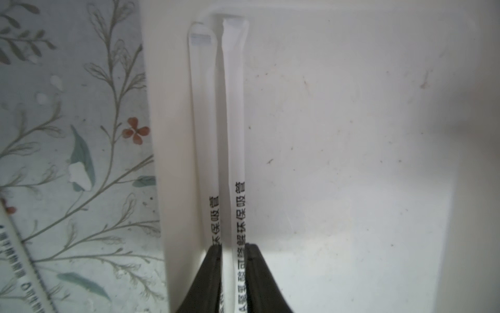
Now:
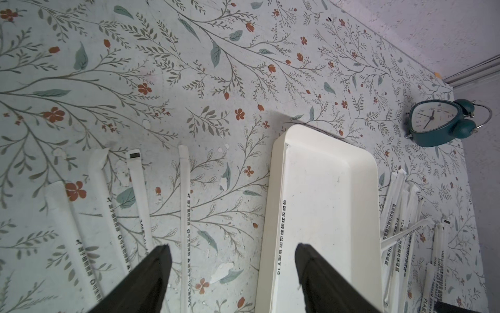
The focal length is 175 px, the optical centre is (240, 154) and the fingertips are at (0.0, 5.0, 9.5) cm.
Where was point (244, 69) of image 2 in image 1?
out of view
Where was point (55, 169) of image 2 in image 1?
out of view
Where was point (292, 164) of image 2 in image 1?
[259, 77]
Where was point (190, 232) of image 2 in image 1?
[42, 279]
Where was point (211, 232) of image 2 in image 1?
[86, 272]
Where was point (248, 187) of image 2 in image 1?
[143, 169]
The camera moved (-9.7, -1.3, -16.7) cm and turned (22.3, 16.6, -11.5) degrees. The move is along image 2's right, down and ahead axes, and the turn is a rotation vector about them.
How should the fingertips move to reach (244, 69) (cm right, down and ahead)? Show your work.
In image 1: out of view, so can't triangulate
Depth by eye ≈ 27.2 cm
Right of the camera ≈ 0.7 cm
Down from the camera ≈ -12.4 cm
Offset = (right, down, depth) − fingertips = (0.7, -12.4, 27.2) − (0.0, 5.0, 9.5) = (0.7, -17.4, 17.7) cm
Between the fingers? no
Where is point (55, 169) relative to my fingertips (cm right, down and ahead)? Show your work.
In image 1: out of view, so can't triangulate
Depth by eye ≈ 16.5 cm
Right of the camera = (x − centre x) × depth / focal length = (55 − 240) × 16.5 / 175 = -17.4 cm
Down from the camera = (y − centre y) × depth / focal length = (169 − 154) × 16.5 / 175 = 1.4 cm
Offset = (right, down, depth) − fingertips = (-17.4, 1.4, 16.5) − (0.0, 5.0, 9.5) = (-17.4, -3.6, 7.0) cm
Between the fingers? no
